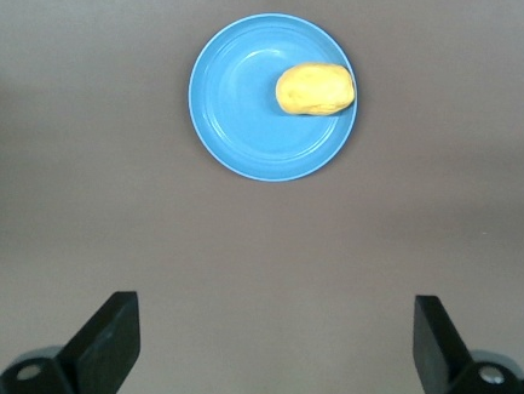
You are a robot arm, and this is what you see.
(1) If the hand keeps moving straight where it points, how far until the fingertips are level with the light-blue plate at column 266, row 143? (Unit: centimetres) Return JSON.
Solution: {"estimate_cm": 42.0}
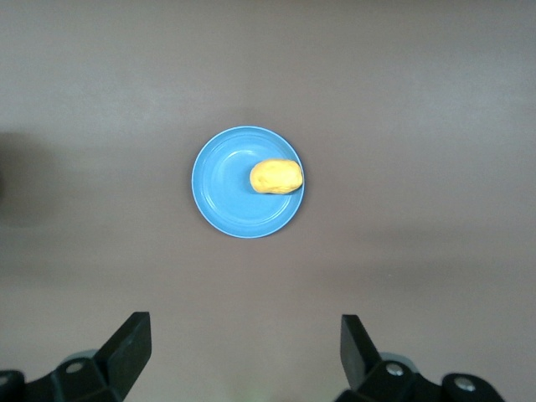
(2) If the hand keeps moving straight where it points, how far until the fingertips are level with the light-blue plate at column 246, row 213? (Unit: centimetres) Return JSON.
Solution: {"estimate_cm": 43.7}
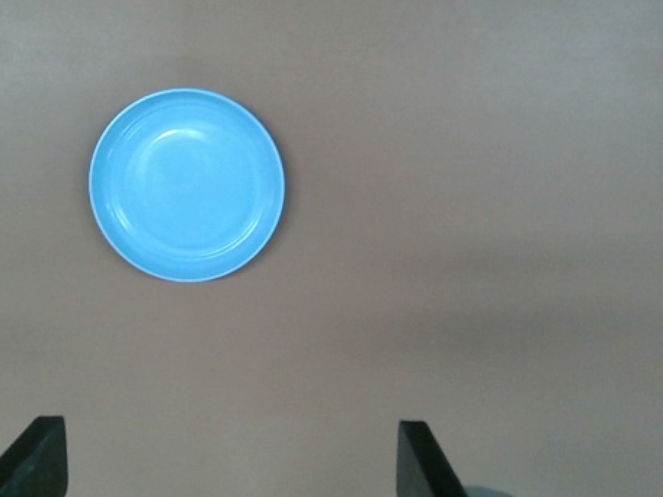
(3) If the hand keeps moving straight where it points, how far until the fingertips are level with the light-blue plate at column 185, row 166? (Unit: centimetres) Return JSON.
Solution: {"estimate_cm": 43.6}
